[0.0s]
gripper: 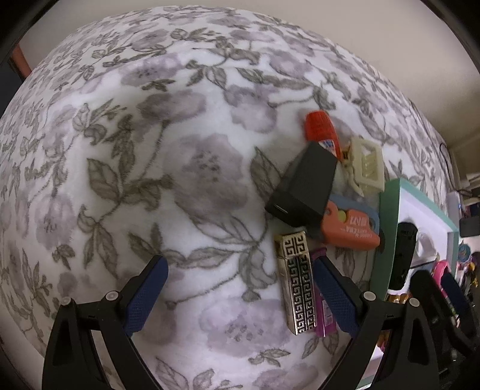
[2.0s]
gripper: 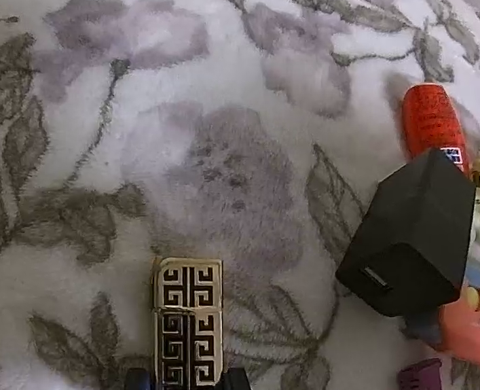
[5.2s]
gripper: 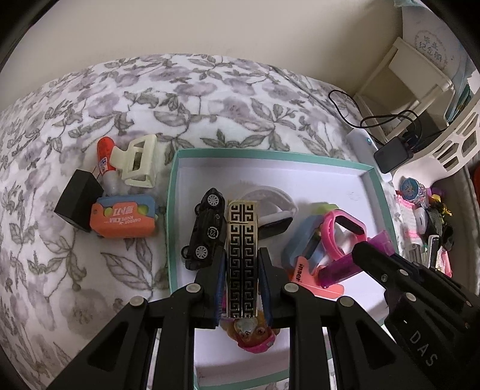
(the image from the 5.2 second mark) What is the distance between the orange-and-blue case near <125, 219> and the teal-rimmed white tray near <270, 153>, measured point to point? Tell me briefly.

~0.162 meters

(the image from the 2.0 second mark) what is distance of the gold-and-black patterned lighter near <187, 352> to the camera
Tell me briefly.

The camera is 0.111 meters from the gold-and-black patterned lighter near <187, 352>.

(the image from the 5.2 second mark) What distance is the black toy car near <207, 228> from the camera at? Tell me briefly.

About 0.144 meters from the camera.

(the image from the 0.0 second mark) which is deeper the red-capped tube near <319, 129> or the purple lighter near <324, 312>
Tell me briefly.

It would be the red-capped tube.

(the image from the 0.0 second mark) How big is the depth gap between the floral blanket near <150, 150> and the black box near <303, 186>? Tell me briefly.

0.031 meters, approximately.

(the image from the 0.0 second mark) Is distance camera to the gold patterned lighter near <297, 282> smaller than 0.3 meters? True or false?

true

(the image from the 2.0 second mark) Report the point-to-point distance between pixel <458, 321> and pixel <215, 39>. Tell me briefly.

~0.149 meters

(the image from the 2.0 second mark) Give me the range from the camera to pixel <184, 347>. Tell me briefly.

Approximately 0.111 meters.

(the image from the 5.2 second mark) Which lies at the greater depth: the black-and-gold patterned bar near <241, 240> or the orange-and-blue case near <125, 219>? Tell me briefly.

The orange-and-blue case.

